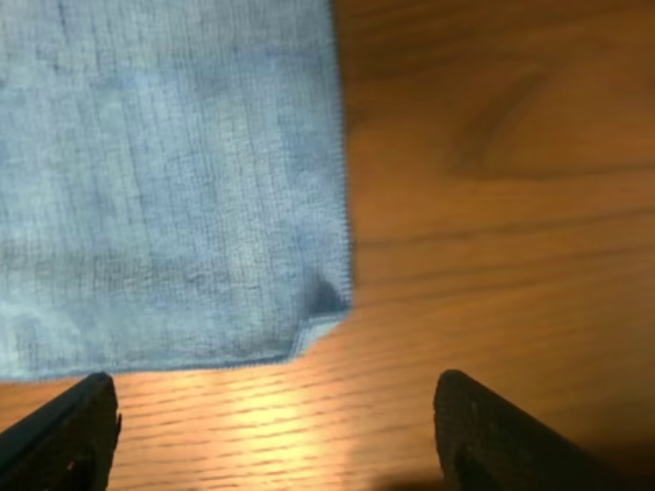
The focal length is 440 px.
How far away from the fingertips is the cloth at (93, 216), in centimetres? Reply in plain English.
That's about 16.7 centimetres.
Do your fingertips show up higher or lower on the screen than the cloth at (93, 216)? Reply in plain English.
The fingertips are lower in the picture.
